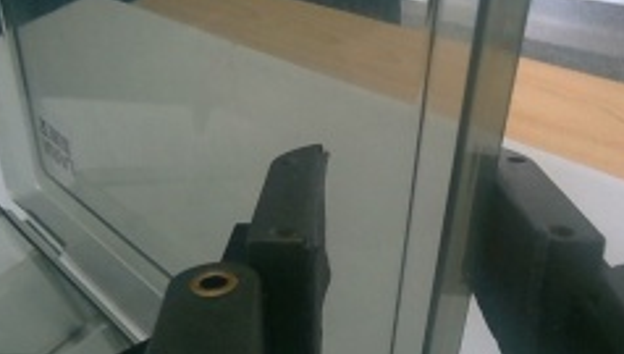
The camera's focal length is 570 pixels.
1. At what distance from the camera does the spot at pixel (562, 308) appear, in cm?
7.4 cm
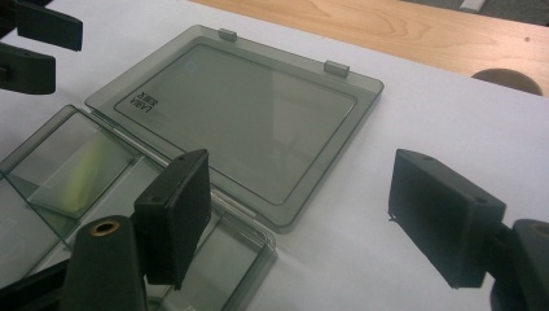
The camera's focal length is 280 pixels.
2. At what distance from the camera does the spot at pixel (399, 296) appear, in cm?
15.0 cm
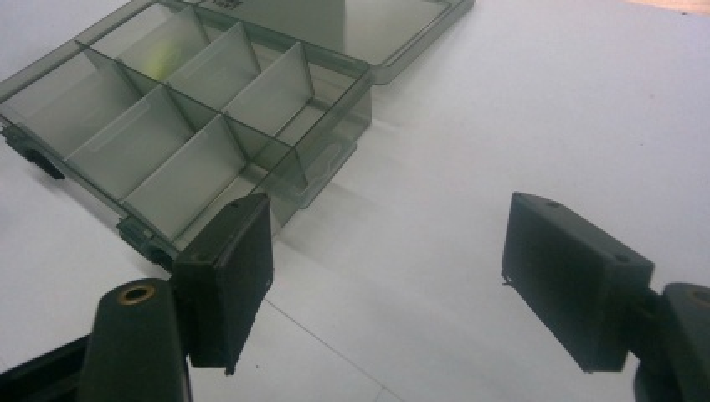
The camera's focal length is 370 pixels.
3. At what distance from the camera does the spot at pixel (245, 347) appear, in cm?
16.2 cm
